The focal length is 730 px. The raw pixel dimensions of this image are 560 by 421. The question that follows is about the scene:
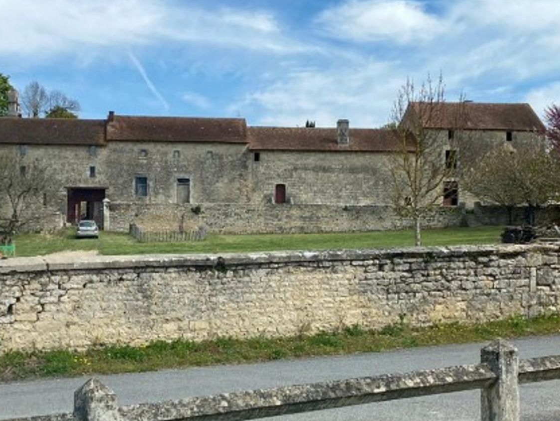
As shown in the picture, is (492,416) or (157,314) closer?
(492,416)

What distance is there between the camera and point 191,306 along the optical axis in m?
12.0

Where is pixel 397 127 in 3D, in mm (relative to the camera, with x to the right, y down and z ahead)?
(5072, -3560, 32195)

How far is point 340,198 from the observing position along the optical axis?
60.2 meters

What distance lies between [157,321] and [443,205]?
46362mm

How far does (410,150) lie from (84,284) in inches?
1024

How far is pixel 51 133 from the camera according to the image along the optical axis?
57559 millimetres

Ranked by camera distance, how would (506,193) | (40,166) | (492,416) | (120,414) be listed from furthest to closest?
(40,166) > (506,193) > (492,416) > (120,414)

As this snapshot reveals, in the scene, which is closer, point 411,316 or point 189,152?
point 411,316

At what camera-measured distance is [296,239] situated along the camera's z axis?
142ft

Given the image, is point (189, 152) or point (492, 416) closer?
point (492, 416)

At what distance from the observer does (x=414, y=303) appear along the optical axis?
519 inches

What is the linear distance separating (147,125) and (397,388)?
57.7 meters

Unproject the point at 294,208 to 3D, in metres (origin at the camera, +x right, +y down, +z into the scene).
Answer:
(1.00, -0.13, 52.18)

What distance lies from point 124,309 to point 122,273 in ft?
1.88

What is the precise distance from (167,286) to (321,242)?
27.4 meters

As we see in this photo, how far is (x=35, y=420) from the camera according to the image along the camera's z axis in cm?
284

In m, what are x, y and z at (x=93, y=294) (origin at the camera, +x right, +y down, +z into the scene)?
(-2.99, 1.35, 11.61)

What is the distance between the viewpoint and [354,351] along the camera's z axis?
471 inches

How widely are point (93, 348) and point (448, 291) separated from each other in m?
6.30

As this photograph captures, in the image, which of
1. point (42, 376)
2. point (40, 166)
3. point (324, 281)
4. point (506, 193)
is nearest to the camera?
point (42, 376)

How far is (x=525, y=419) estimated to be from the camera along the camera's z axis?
698cm

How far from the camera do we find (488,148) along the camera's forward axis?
191 ft
